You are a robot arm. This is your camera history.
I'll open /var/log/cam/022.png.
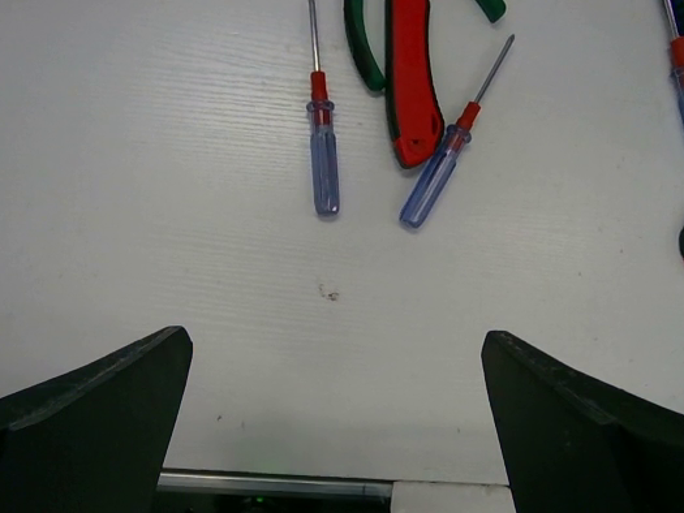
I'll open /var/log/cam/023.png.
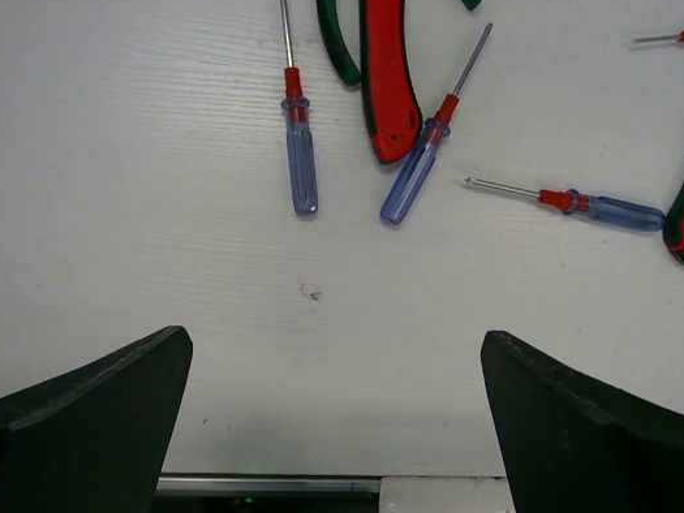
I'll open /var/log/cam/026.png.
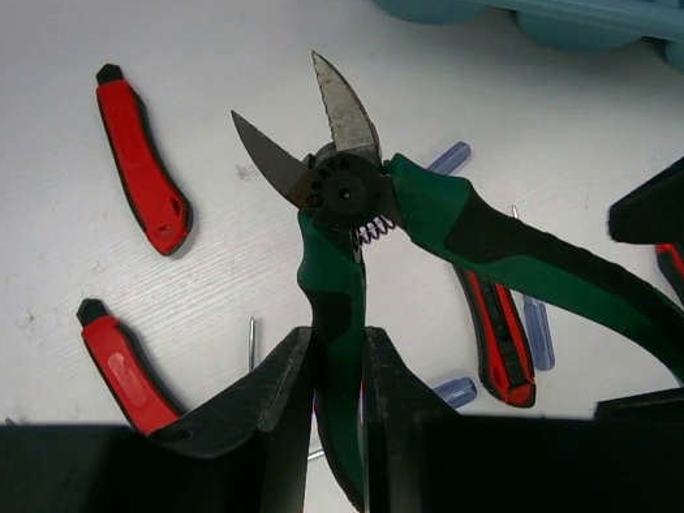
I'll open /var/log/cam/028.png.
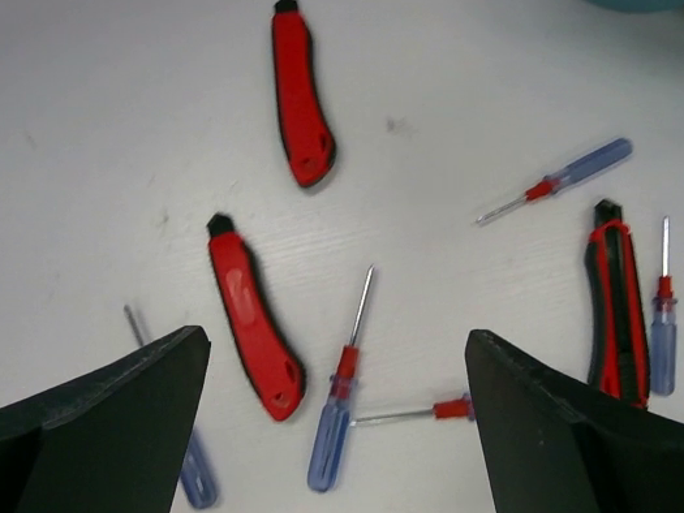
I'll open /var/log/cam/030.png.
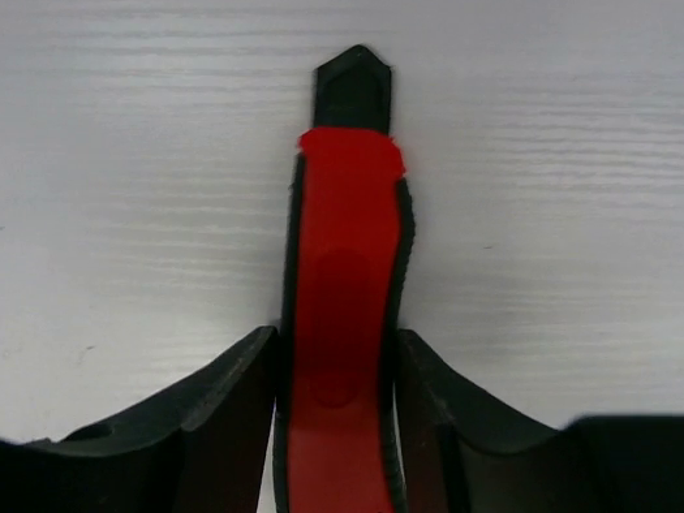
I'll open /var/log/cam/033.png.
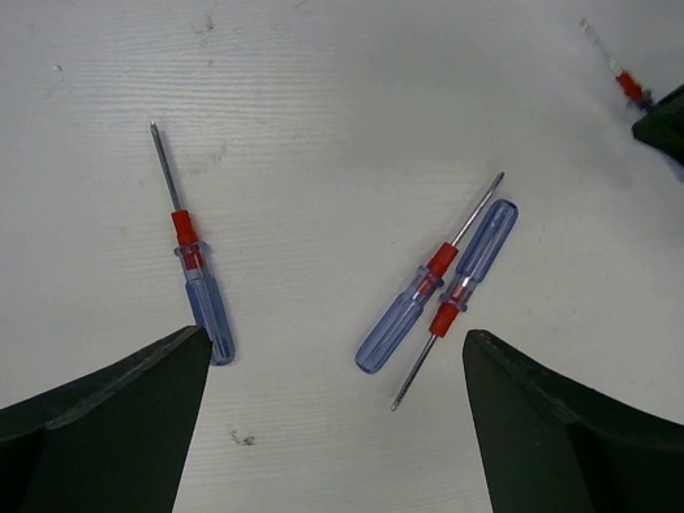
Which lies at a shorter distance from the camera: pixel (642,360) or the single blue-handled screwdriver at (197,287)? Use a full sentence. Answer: Of pixel (642,360) and the single blue-handled screwdriver at (197,287), the lower depth value goes to the single blue-handled screwdriver at (197,287).
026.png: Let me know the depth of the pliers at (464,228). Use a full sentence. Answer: In camera coordinates, the pliers at (464,228) have a depth of 11.2 cm.
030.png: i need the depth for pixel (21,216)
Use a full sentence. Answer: Relative to the camera, pixel (21,216) sits at a depth of 14.0 cm.
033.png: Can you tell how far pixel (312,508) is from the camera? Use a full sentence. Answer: The camera's distance to pixel (312,508) comes out to 35.2 cm.
